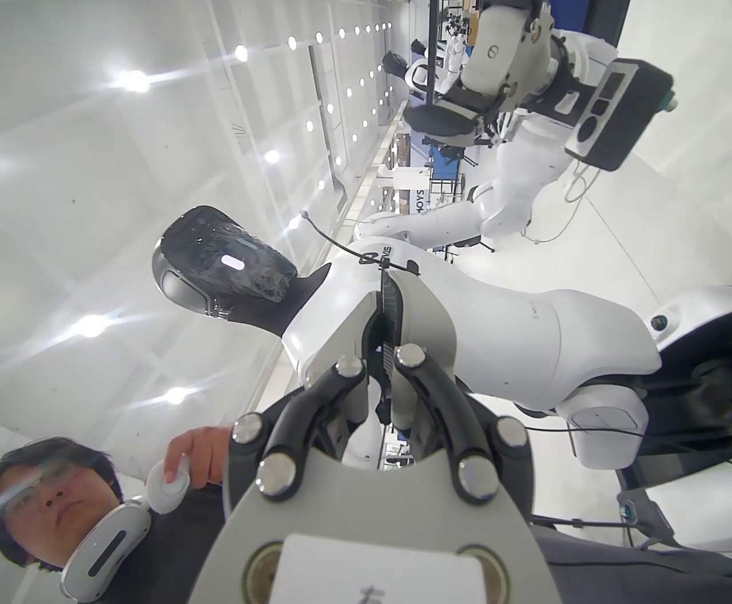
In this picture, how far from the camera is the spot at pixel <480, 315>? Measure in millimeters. 443 mm.
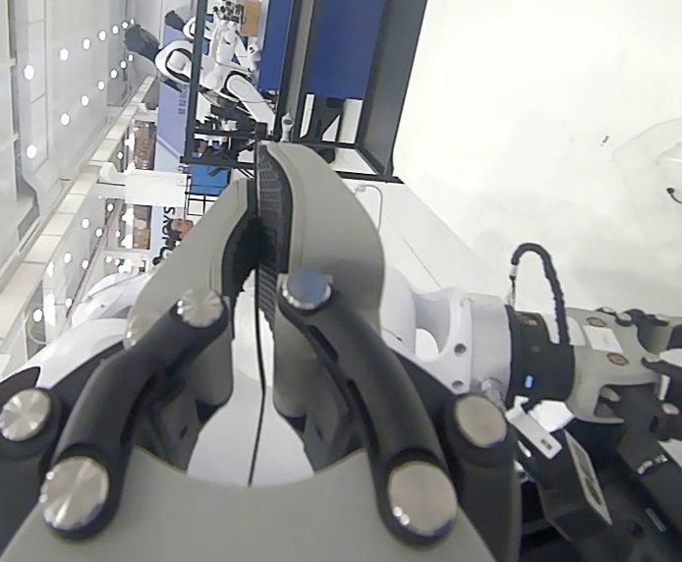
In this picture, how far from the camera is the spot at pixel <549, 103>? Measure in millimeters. 523 mm.
